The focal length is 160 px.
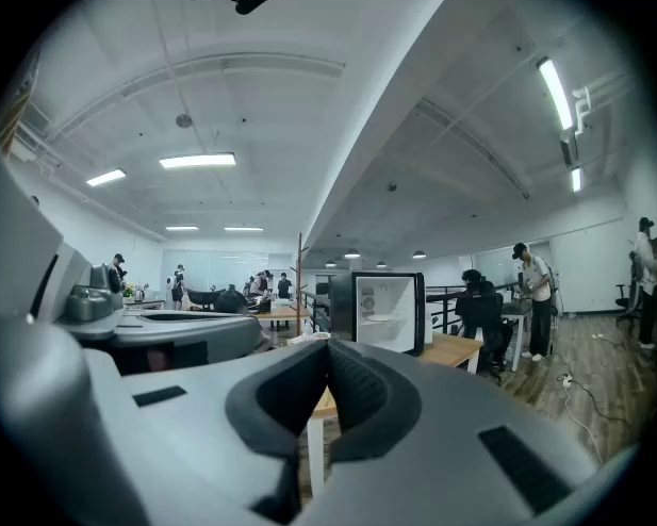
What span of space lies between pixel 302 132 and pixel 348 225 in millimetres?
3123

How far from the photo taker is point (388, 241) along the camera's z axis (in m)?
5.618

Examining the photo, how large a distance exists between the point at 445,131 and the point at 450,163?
82.2 cm

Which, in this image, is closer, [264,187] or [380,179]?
[380,179]

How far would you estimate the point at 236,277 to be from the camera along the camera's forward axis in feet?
15.555

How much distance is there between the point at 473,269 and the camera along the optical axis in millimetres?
1595

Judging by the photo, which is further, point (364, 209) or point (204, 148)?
point (364, 209)

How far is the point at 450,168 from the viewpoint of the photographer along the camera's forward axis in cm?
238.0

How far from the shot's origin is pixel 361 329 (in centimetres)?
73.9

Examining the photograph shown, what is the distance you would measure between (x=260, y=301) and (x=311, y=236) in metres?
1.589

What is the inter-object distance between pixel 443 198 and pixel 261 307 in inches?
178.81

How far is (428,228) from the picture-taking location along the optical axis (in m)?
4.814

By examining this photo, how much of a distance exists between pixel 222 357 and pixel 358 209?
14.300 ft

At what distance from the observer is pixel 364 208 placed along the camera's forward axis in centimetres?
402.8

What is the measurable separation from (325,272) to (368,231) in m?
2.043

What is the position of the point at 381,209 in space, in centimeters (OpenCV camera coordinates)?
(140.6, -142.2, 401.4)

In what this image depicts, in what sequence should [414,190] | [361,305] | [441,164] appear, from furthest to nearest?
[414,190]
[441,164]
[361,305]

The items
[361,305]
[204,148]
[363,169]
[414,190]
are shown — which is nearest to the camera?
[361,305]

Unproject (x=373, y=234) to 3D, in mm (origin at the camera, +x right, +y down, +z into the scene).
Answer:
(1526, -964, 5330)

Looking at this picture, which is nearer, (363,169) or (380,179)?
(363,169)

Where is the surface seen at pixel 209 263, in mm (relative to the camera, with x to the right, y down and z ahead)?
(-3935, 16, 4591)

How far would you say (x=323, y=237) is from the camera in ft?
17.698

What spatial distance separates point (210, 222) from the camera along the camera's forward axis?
462.3 centimetres
